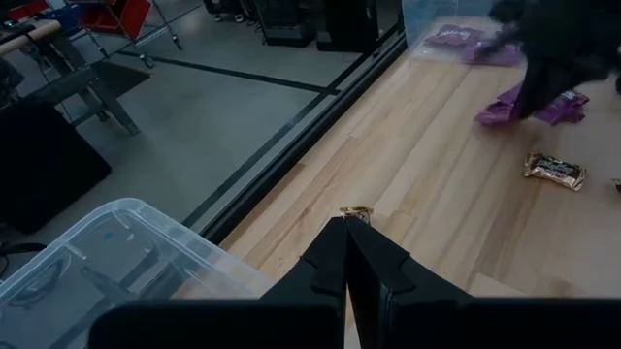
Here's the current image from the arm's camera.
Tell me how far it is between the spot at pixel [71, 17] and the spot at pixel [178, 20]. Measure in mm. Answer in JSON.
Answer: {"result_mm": 1183}
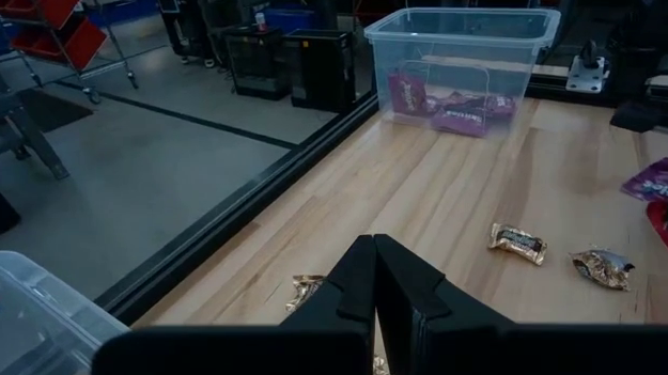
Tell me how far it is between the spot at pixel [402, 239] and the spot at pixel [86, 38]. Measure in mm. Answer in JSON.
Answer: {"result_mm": 3723}
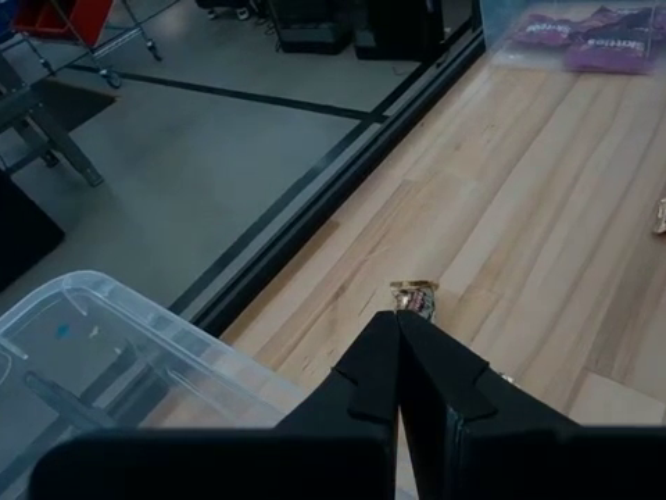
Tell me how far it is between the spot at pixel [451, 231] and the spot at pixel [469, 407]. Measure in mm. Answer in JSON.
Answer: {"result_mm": 333}
